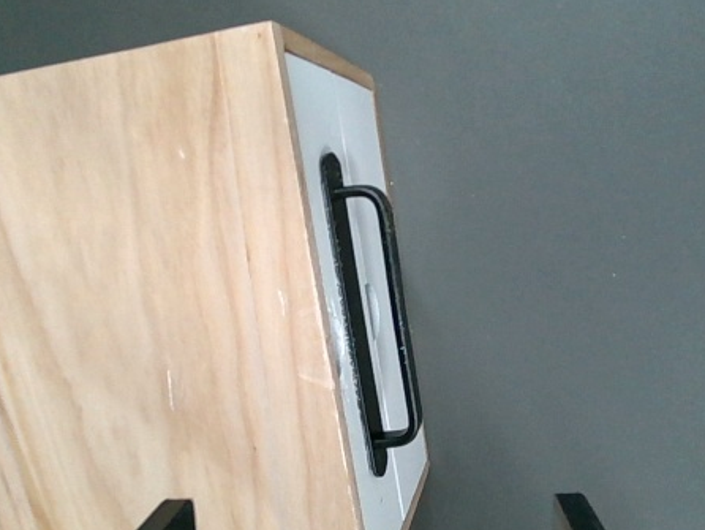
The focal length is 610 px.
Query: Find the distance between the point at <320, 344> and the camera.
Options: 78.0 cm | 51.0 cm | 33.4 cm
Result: 33.4 cm
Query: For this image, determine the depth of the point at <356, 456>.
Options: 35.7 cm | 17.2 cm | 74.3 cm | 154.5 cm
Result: 35.7 cm
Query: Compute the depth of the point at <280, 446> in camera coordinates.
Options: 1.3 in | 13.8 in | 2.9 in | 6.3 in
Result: 13.8 in
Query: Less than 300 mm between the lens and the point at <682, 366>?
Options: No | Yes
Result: No
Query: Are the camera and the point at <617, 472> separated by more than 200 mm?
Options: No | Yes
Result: Yes
